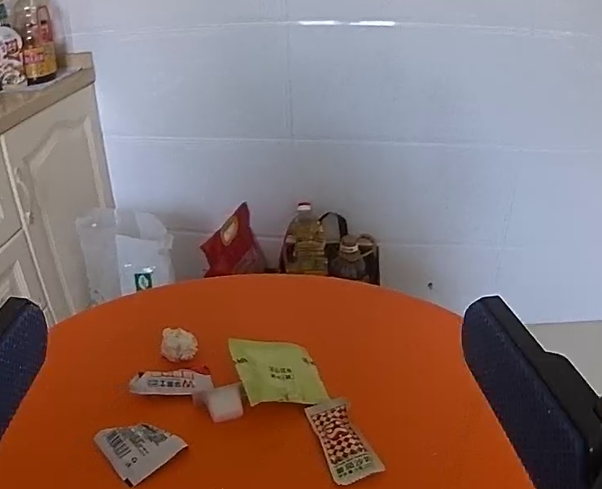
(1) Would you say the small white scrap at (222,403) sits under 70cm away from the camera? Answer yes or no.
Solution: yes
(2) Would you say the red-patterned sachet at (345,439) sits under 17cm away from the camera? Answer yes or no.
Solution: no
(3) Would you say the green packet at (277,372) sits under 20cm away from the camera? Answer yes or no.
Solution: no
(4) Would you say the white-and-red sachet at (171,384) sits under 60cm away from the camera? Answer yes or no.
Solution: yes
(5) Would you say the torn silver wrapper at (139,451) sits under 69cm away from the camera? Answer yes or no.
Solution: yes
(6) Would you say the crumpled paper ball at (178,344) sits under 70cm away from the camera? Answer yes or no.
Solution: yes
